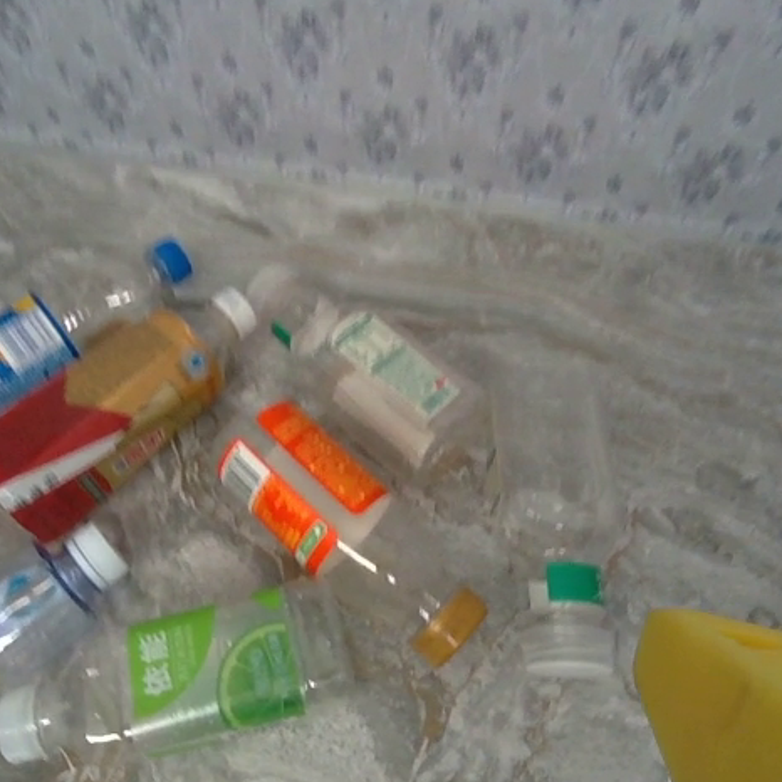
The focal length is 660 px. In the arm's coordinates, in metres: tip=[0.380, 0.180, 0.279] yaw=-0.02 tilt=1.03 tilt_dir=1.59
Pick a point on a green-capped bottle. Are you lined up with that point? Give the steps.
Green-capped bottle: pixel (573, 625)
Going straight down, the gripper lands at: (353, 777)
Gap right in the picture ≈ 0.103 m
Gap up in the picture ≈ 0.055 m
Picture right, in the arm's axes = (cos(yaw), sin(yaw)) = (cos(-0.02), sin(-0.02)) = (1.000, -0.020)
Picture up, in the arm's axes = (-sin(yaw), cos(yaw)) = (0.020, 1.000)
Move = gap right * picture right + gap up * picture up = 0.103 * (1.000, -0.020) + 0.055 * (0.020, 1.000) = (0.104, 0.053) m
Goal = tip + move = (0.380, 0.180) + (0.104, 0.053) = (0.484, 0.233) m
Distance to move = sqrt(0.104^2 + 0.053^2) = 0.117 m
Lined up (within 0.02 m)? 0.117 >= 0.02, so no
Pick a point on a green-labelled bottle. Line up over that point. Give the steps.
Green-labelled bottle: pixel (197, 668)
Going straight down, the gripper lands at: (353, 777)
Gap right in the picture ≈ -0.065 m
Gap up in the picture ≈ 0.039 m
Picture right, in the arm's axes = (cos(yaw), sin(yaw)) = (cos(-0.02), sin(-0.02)) = (1.000, -0.020)
Picture up, in the arm's axes = (-sin(yaw), cos(yaw)) = (0.020, 1.000)
Move = gap right * picture right + gap up * picture up = -0.065 * (1.000, -0.020) + 0.039 * (0.020, 1.000) = (-0.064, 0.040) m
Goal = tip + move = (0.380, 0.180) + (-0.064, 0.040) = (0.316, 0.220) m
Distance to move = sqrt((-0.064)^2 + 0.040^2) = 0.075 m
Lined up already (within 0.02 m)? 0.075 >= 0.02, so no
